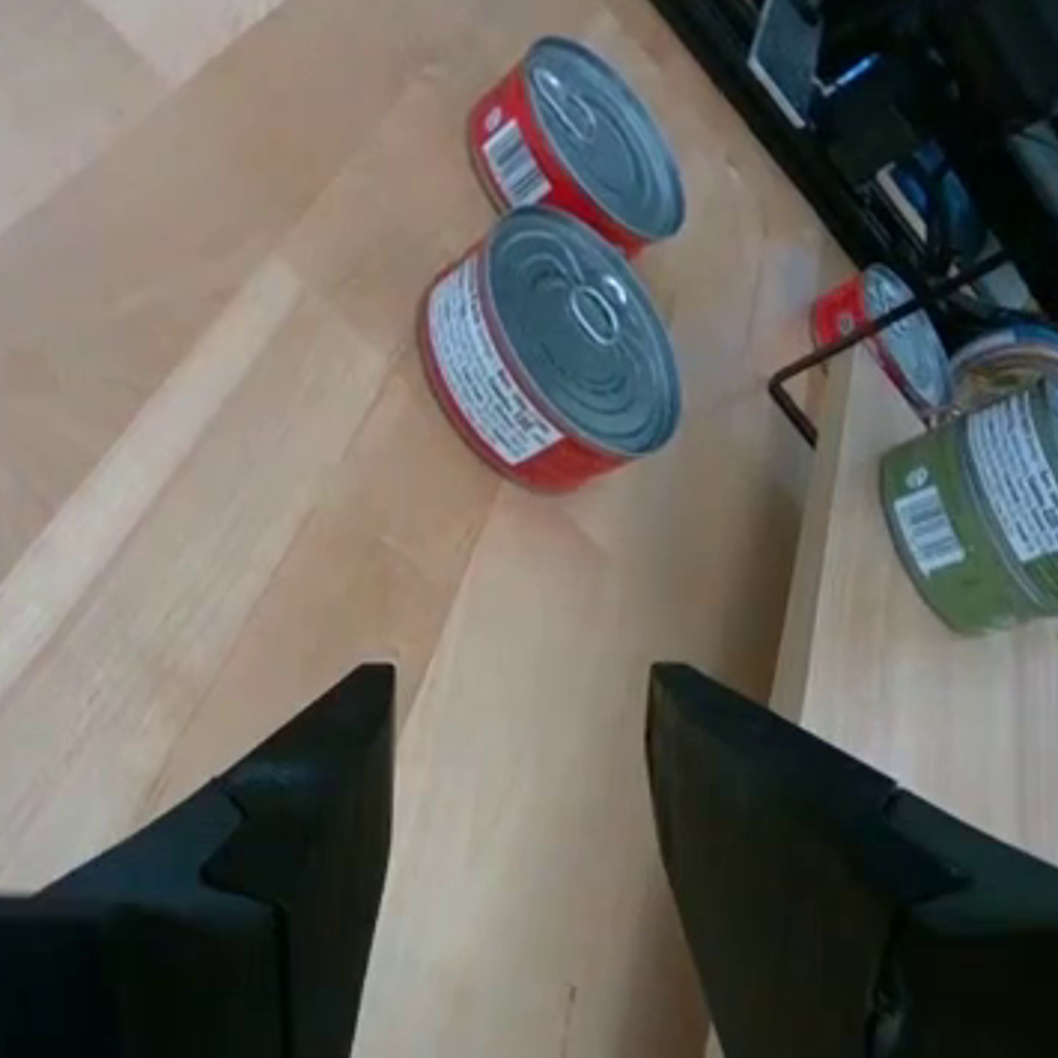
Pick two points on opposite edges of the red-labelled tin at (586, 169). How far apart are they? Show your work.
True size: about 7.9 cm
Endpoints: (501, 84), (657, 240)
Size in pixels = sqrt((657 - 501)^2 + (240 - 84)^2) = 221 px
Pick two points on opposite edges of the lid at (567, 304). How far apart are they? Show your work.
True size: about 8.4 cm
Endpoints: (519, 208), (640, 451)
Size in pixels = sqrt((640 - 519)^2 + (451 - 208)^2) = 271 px
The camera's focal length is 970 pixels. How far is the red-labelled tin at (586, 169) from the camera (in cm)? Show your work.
Depth = focal length * true size / size in pixels = 970 * 7.9 / 221 = 34.7 cm
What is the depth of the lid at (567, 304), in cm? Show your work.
Depth = focal length * true size / size in pixels = 970 * 8.4 / 271 = 30.1 cm
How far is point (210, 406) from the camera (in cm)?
23.6
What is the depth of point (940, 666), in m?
0.347
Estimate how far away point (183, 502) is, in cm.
22.1
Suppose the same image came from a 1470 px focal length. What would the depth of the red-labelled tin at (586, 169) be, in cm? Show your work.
Depth = focal length * true size / size in pixels = 1470 * 7.9 / 221 = 52.5 cm
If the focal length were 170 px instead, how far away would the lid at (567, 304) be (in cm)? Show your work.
Depth = focal length * true size / size in pixels = 170 * 8.4 / 271 = 5.3 cm
